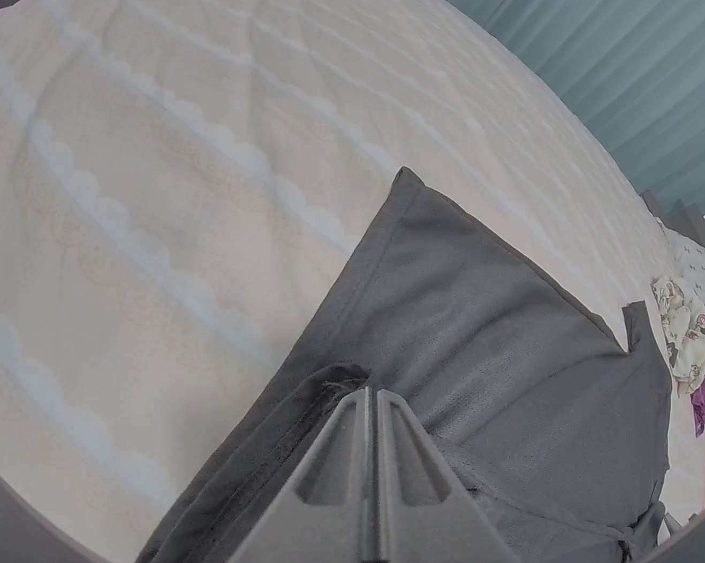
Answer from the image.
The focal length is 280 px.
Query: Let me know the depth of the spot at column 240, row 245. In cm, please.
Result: 13.5 cm.
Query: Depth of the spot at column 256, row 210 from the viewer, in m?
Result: 0.144 m.
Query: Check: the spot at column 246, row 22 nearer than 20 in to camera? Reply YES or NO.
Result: YES.
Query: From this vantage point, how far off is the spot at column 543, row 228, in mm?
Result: 263 mm.
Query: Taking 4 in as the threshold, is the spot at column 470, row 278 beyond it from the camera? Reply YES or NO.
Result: YES.
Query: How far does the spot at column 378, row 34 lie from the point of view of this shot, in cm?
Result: 29.4 cm.
